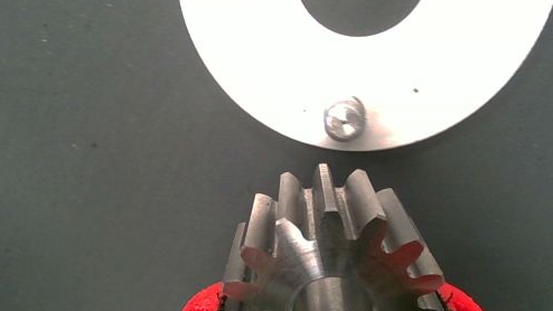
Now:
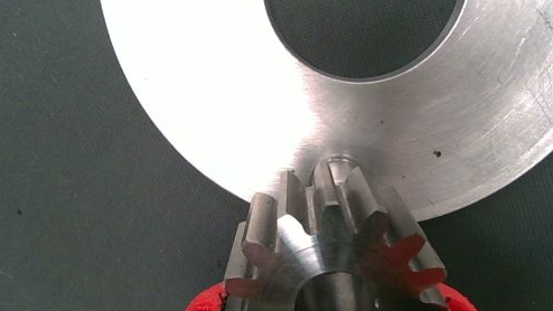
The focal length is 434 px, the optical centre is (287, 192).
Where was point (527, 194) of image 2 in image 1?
[490, 127]
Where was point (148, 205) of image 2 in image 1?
[197, 138]
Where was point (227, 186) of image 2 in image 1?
[260, 120]
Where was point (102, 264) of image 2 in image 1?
[156, 189]
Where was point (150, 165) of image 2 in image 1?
[201, 105]
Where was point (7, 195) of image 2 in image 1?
[87, 130]
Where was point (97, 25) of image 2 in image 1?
out of view
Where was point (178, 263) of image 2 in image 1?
[217, 188]
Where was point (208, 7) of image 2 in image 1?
out of view
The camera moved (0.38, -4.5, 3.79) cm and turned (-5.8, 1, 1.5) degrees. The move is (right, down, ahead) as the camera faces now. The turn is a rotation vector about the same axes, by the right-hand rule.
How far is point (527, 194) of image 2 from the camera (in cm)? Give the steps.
In image 1: (490, 127)
Lens distortion: small
Without the rotation = (490, 127) rotated by (5.8, -1, -1.5) degrees = (483, 77)
Shift in y = 77 - 194 = -117 px
Pixels from centre = 77 - 192 = -115 px
Depth = (focal length * move down - pixels from centre * move ahead) / shift = (434 * (-4.5) - (-115) * 3.79) / (-117) = (-1953 - (-435.85)) / (-117) = -1517.15 / (-117) = 13.0 cm
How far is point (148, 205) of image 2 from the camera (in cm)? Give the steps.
In image 1: (197, 138)
Lens distortion: small
Without the rotation = (197, 138) rotated by (5.8, -1, -1.5) degrees = (185, 95)
Shift in y = 95 - 205 = -110 px
Pixels from centre = 95 - 192 = -97 px
Depth = (focal length * move down - pixels from centre * move ahead) / shift = (434 * (-4.5) - (-97) * 3.79) / (-110) = (-1953 - (-367.63)) / (-110) = -1585.37 / (-110) = 14.4 cm
